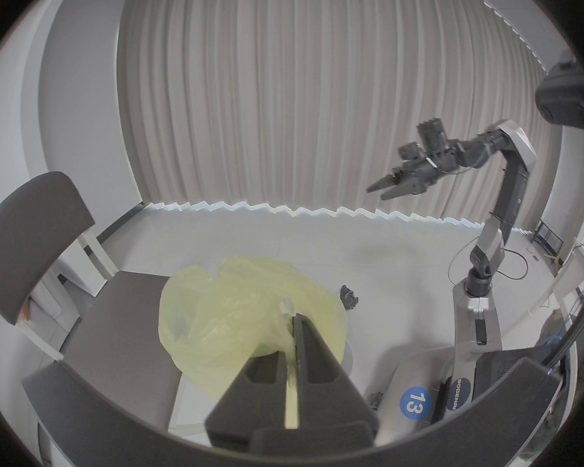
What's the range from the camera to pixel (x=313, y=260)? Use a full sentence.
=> The distance from the camera to pixel (x=313, y=260) is 107.6 cm.
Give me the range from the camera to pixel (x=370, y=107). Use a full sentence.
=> In this image, the depth of pixel (x=370, y=107) is roughly 100.7 cm.
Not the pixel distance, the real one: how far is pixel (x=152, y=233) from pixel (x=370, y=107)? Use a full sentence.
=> The actual distance between pixel (x=152, y=233) and pixel (x=370, y=107) is close to 210.1 cm.
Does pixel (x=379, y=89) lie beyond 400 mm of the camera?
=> Yes
